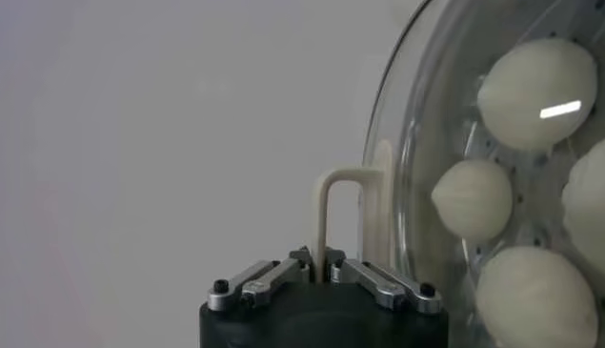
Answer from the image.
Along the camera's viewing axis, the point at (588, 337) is 0.16 meters out.
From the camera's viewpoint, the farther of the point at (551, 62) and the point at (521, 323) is the point at (551, 62).
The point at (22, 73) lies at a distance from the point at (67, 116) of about 0.11 meters.
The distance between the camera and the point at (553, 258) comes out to 0.19 meters.
